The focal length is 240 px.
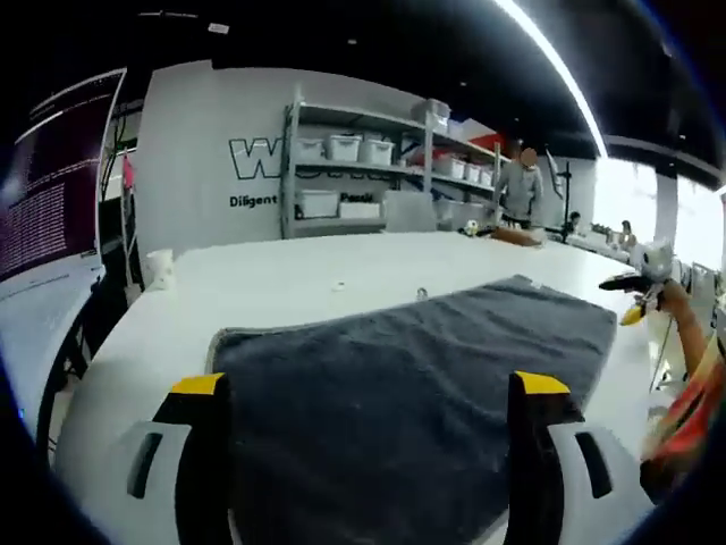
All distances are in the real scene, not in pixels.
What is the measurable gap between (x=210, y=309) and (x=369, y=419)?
34.2 centimetres

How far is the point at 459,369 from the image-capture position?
0.246 metres

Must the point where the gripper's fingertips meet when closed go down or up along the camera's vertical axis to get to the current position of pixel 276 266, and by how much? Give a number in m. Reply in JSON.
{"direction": "up", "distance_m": 0.066}

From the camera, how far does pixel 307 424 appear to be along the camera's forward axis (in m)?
0.168

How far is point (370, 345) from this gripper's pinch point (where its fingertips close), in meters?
0.171

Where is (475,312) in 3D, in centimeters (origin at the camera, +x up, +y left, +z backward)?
(-7.1, -18.7, -38.3)

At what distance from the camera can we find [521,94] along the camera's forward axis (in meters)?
2.294

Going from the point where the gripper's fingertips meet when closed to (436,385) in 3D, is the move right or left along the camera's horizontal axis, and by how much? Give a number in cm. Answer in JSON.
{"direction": "right", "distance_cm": 7.3}

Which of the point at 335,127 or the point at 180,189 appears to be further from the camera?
the point at 335,127

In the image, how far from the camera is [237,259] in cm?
67.9

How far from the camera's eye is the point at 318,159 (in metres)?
1.961

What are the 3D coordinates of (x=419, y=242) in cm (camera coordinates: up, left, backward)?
(12.9, -22.5, -103.3)

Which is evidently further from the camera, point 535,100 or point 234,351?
point 535,100

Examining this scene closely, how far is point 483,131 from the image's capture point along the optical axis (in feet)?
12.033

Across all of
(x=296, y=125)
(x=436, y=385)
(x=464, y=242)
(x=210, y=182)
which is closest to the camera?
(x=436, y=385)

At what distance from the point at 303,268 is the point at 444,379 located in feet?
1.544

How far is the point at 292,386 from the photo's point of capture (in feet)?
0.688

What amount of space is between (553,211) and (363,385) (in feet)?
19.456

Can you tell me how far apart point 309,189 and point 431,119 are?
5.555 ft

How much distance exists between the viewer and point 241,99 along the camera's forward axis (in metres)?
1.868

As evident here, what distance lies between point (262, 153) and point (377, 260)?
2.286m

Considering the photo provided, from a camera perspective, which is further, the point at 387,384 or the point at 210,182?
the point at 210,182

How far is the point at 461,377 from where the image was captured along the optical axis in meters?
0.233

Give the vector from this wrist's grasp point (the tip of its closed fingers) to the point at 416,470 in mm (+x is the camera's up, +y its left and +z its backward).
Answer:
(-95, -38, -4)

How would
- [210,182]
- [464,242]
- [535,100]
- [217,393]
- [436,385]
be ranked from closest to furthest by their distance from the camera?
[217,393] → [436,385] → [464,242] → [210,182] → [535,100]

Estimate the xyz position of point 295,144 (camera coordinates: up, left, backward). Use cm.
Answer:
(110.1, 62.7, -181.1)

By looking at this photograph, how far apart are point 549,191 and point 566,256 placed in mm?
4803
